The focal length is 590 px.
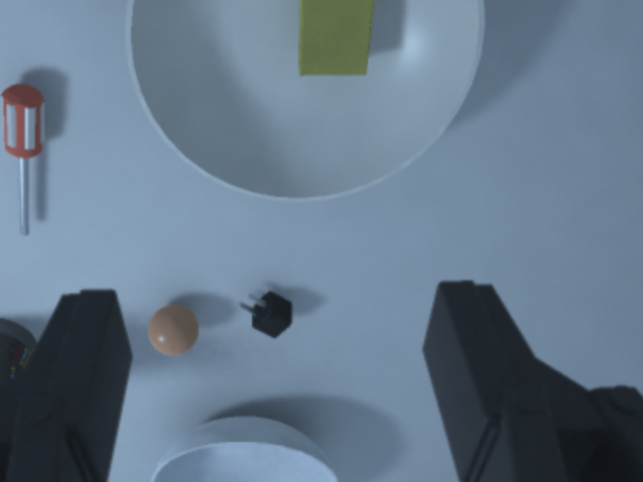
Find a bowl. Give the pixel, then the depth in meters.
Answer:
[246,27], 0.341 meters

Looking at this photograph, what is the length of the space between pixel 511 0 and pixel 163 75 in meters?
0.20

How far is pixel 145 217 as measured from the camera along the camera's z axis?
1.413ft

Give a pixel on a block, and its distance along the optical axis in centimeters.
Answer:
[335,15], 31.9 centimeters

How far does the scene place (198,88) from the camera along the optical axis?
1.154 ft

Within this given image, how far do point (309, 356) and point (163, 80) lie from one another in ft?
1.01

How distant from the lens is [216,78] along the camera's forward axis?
35.6 centimetres

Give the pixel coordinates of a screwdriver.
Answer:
(24, 136)

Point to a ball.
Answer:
[173,330]

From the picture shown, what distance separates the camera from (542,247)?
47.9cm

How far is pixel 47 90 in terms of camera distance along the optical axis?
0.36 metres

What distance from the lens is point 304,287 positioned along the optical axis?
490 millimetres

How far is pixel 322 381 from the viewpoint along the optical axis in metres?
0.58

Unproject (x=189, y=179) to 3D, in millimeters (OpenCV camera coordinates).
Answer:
(-95, -44, 412)

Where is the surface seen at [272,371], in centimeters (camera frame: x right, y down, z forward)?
(-4.8, 12.7, 56.3)

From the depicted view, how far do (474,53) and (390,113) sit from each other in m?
0.06

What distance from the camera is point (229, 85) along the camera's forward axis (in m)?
0.36

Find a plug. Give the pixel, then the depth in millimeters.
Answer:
(269,313), 469 millimeters
